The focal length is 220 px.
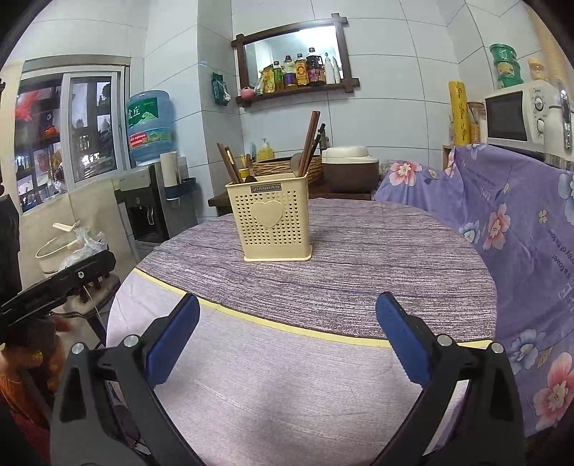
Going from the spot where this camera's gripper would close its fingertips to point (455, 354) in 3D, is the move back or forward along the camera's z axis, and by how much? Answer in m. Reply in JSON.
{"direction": "back", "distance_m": 0.077}

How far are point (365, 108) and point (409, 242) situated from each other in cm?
102.0

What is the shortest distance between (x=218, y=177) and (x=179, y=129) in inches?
14.72

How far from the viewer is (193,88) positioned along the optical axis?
3.028 feet

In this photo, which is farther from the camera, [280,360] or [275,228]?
[275,228]

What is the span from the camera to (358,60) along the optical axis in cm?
95.9

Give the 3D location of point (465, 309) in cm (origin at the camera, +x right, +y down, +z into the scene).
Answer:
(23.8, 10.5, 21.0)

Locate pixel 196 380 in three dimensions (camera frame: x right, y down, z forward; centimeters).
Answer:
(-9.8, 16.2, 18.3)

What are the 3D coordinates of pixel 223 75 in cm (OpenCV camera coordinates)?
(-39.7, -96.5, 107.1)

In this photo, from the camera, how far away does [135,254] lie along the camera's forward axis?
1.104 m

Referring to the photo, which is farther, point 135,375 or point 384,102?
point 384,102

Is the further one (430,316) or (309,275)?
(309,275)

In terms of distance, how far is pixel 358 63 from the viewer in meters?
0.971

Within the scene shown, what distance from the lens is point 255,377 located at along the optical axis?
0.624 ft

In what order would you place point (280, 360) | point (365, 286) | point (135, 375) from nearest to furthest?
point (135, 375), point (280, 360), point (365, 286)

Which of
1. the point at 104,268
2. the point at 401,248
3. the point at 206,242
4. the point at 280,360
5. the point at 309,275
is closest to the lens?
the point at 104,268

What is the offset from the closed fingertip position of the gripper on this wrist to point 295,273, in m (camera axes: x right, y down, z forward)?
(0.012, 0.035, 0.241)

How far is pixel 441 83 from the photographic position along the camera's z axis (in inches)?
33.18

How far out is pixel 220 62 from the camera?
1022 mm

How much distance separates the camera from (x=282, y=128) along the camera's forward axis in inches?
50.19

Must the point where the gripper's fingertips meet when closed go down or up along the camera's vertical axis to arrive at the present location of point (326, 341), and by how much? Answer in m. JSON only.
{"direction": "down", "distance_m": 0.090}

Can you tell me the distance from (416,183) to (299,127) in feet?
2.648

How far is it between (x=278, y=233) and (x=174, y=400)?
31.3cm

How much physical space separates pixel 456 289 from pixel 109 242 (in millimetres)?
1417

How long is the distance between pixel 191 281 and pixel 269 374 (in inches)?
9.90

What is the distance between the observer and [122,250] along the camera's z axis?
1020 millimetres

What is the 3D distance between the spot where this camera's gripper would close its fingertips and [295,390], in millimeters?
124
